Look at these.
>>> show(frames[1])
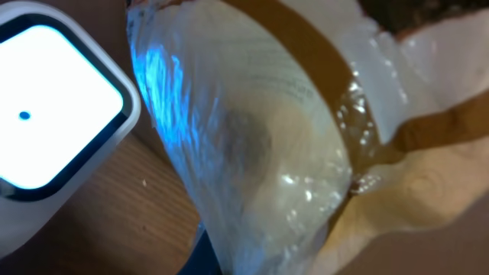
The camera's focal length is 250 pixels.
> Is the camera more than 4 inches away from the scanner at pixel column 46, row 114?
Yep
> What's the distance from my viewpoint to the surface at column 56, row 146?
About 5.2 inches
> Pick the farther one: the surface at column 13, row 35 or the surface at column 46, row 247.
The surface at column 46, row 247
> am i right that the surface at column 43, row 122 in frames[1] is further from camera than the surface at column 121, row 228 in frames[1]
Nope
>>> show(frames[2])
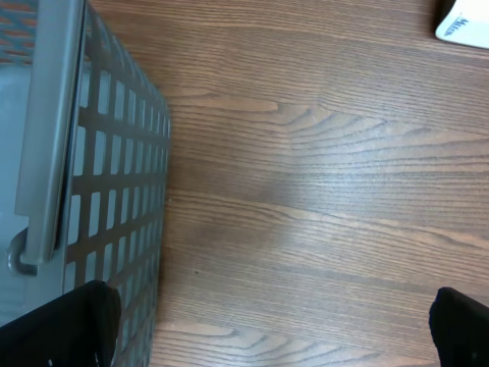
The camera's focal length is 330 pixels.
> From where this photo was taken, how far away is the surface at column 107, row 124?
About 8.4 inches
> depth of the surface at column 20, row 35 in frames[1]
About 4.9 inches
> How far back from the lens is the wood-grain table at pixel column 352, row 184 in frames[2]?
About 15.7 inches
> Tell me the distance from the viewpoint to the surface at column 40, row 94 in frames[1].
About 5.1 inches
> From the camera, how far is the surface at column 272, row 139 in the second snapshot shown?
About 16.1 inches
